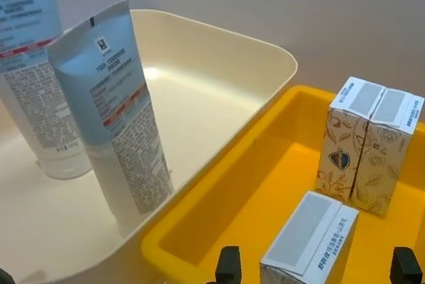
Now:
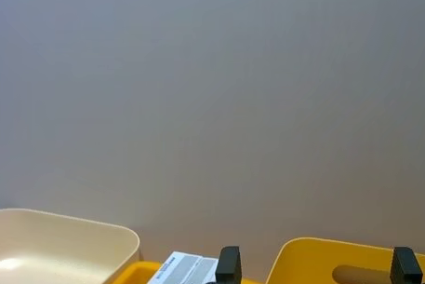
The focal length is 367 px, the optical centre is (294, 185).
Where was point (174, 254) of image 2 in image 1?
[351, 79]
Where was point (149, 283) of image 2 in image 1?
[332, 105]
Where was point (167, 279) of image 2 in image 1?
[353, 105]
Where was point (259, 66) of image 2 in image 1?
out of view
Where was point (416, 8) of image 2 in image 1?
out of view
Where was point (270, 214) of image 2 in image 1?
out of view
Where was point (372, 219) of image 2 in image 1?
out of view
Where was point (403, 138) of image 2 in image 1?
out of view
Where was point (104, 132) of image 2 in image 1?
out of view
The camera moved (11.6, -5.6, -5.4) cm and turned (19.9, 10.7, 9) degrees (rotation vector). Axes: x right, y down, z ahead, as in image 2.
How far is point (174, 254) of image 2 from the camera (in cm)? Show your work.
In image 1: (351, 79)
Lens distortion: small
With the camera's turn undone = (351, 79) rotated by (-19.9, -10.7, -9) degrees = (274, 208)
Shift in x = 274 - 174 = 100 px
Pixels from centre = 274 - 294 = -20 px
Depth = (focal length × move right - pixels from centre × move ahead) / shift = (367 × 11.6 - (-20) × (-5.4)) / 100 = (4257.2 - 108) / 100 = 4149.2 / 100 = 41.5 cm
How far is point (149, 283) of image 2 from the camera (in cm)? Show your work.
In image 1: (332, 105)
Lens distortion: small
With the camera's turn undone = (332, 105) rotated by (-19.9, -10.7, -9) degrees = (260, 234)
Shift in x = 260 - 149 = 111 px
Pixels from centre = 260 - 294 = -34 px
Depth = (focal length × move right - pixels from centre × move ahead) / shift = (367 × 11.6 - (-34) × (-5.4)) / 111 = (4257.2 - 183.6) / 111 = 4073.6 / 111 = 36.7 cm
